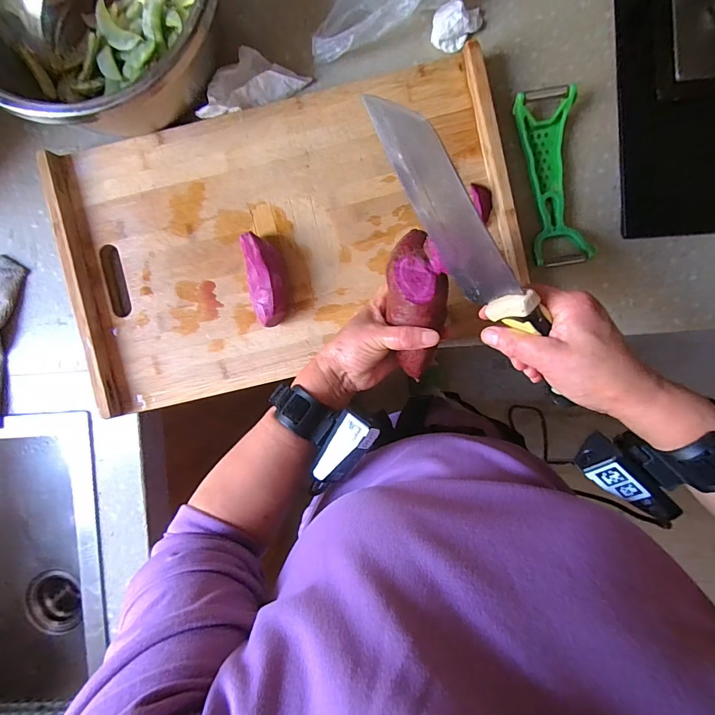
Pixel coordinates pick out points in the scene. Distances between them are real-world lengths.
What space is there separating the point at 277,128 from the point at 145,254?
20.3cm

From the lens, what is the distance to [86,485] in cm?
45.7

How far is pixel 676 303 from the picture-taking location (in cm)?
43.3

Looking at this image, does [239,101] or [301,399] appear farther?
[239,101]

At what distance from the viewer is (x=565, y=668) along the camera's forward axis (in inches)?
6.26

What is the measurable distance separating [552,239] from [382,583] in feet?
1.297

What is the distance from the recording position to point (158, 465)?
487 millimetres

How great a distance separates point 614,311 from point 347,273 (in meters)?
0.312

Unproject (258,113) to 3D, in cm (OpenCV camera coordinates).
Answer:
(-11.0, -27.1, 42.2)

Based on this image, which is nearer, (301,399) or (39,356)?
(301,399)

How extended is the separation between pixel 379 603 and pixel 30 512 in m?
0.763

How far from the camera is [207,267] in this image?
43.2 cm

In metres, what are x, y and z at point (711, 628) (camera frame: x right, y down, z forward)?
(0.176, 0.135, 0.189)

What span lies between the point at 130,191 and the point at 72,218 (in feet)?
0.236

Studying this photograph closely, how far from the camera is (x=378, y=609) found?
0.182m

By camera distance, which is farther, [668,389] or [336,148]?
[336,148]

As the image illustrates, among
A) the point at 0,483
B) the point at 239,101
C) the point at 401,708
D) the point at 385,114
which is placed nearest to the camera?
the point at 401,708

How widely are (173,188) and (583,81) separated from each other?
47.6 centimetres

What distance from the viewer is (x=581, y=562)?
0.673 feet

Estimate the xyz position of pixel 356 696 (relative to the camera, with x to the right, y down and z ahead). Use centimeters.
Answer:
(-0.1, 13.2, 14.8)

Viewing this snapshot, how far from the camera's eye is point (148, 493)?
46.4 centimetres

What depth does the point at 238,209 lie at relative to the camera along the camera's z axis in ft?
1.406

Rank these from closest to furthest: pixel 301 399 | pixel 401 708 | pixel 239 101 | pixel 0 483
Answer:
pixel 401 708
pixel 301 399
pixel 239 101
pixel 0 483
